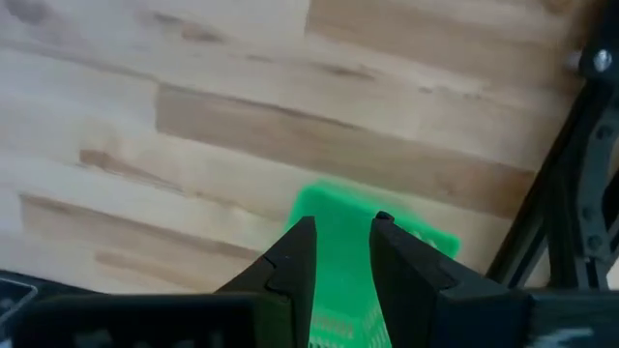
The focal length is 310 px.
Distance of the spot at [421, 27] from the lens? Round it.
22cm
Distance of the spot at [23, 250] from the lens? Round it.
31cm
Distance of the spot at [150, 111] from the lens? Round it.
25cm
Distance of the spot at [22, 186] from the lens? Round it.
28cm
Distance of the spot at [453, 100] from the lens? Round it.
23cm
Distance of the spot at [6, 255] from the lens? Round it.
31cm
